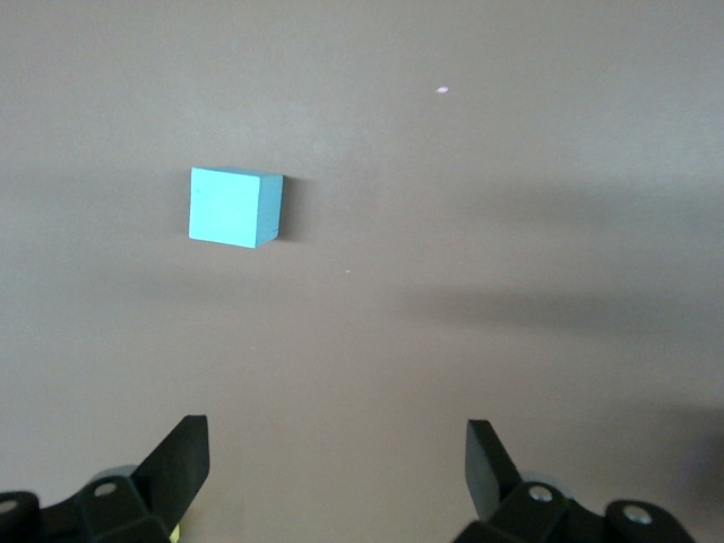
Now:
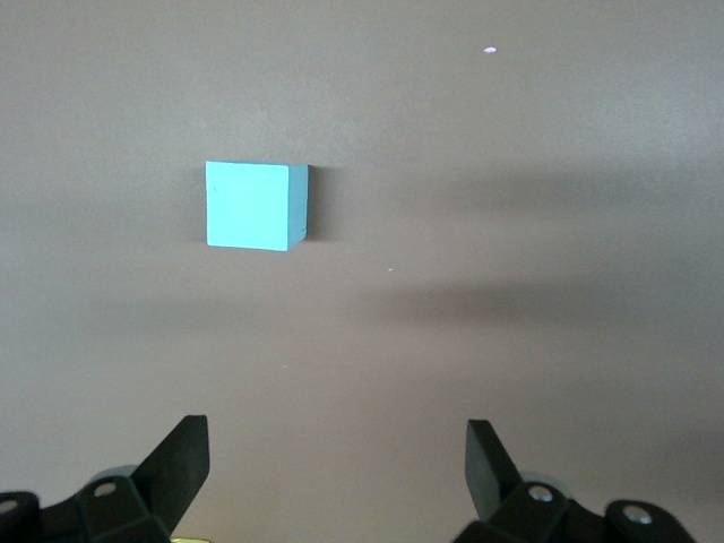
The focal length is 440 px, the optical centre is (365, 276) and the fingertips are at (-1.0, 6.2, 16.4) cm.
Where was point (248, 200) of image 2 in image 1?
[225, 203]
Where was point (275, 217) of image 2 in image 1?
[247, 220]
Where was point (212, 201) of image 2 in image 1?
[195, 202]
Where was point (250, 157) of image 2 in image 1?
[234, 165]
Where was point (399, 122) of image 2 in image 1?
[363, 145]
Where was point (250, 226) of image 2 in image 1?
[225, 225]
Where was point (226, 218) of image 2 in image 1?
[207, 217]
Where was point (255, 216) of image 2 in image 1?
[230, 217]
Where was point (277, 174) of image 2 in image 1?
[250, 184]
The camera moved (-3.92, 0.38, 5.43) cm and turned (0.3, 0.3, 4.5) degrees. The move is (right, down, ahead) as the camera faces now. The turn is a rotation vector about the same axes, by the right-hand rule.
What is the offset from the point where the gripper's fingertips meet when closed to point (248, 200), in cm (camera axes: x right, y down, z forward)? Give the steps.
Match in image 1: (225, 203)
Lens distortion: small
With the camera's turn undone = (225, 203) rotated by (-0.3, -0.3, -4.5) degrees = (217, 217)
Disparity in x = 217 − 248 = -31 px
Pixels from centre = 217 − 365 = -148 px
Depth = (focal length × move right − pixels from centre × move ahead) / disparity = (440 × (-3.92) − (-148) × 5.43) / (-31) = (-1724.8 − (-803.64)) / (-31) = -921.16 / (-31) = 29.7 cm
Right of the camera = (x − centre x) × depth / focal length = (248 − 365) × 29.7 / 440 = -7.9 cm
Down from the camera = (y − centre y) × depth / focal length = (200 − 276) × 29.7 / 440 = -5.1 cm
Offset = (right, down, depth) − fingertips = (-7.9, -5.1, 29.7) − (-1.0, 6.2, 16.4) = (-6.9, -11.3, 13.3) cm
Between the fingers? no
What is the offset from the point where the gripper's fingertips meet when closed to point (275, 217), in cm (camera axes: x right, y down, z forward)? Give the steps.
Match in image 1: (247, 220)
Lens distortion: small
With the camera's turn undone = (247, 220) rotated by (-0.3, -0.3, -4.5) degrees = (241, 232)
Disparity in x = 241 − 275 = -34 px
Pixels from centre = 241 − 365 = -124 px
Depth = (focal length × move right − pixels from centre × move ahead) / disparity = (440 × (-3.92) − (-124) × 5.43) / (-34) = (-1724.8 − (-673.32)) / (-34) = -1051.48 / (-34) = 30.9 cm
Right of the camera = (x − centre x) × depth / focal length = (275 − 365) × 30.9 / 440 = -6.3 cm
Down from the camera = (y − centre y) × depth / focal length = (217 − 276) × 30.9 / 440 = -4.1 cm
Offset = (right, down, depth) − fingertips = (-6.3, -4.1, 30.9) − (-1.0, 6.2, 16.4) = (-5.3, -10.3, 14.5) cm
Between the fingers? no
